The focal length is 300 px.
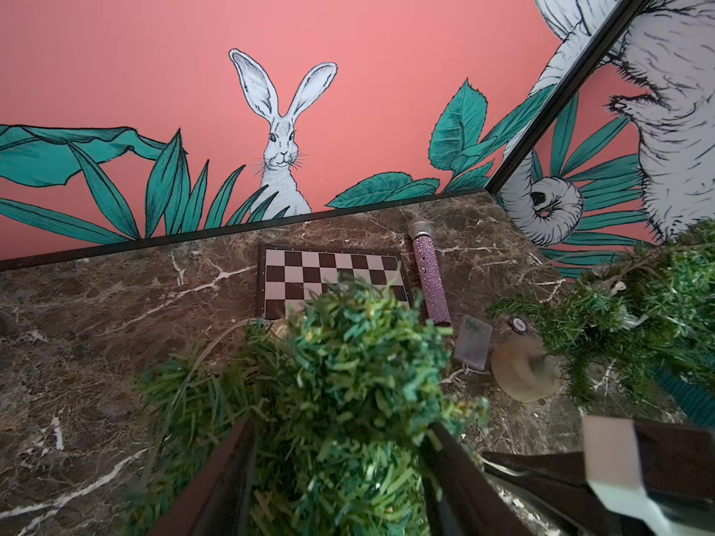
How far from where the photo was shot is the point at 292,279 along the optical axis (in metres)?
0.515

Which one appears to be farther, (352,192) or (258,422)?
(352,192)

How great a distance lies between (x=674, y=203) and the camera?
63.5 centimetres

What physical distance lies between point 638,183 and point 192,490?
0.898 metres

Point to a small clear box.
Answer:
[473,344]

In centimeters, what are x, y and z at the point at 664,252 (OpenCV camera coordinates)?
(30.3, -1.5, 32.3)

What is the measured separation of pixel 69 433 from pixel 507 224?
0.941 meters

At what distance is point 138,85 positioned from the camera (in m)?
0.360

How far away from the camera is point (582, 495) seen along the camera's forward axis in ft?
0.649

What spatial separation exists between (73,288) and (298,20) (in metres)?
0.495

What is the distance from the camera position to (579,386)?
395mm

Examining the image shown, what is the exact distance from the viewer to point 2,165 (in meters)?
0.348

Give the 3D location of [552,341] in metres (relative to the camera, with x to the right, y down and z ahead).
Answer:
(0.244, 0.086, 0.403)

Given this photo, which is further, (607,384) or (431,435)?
(607,384)

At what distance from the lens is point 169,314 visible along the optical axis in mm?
449

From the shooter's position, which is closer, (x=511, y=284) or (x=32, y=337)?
(x=32, y=337)

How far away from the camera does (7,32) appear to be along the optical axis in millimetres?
273

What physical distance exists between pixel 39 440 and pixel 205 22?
1.665ft
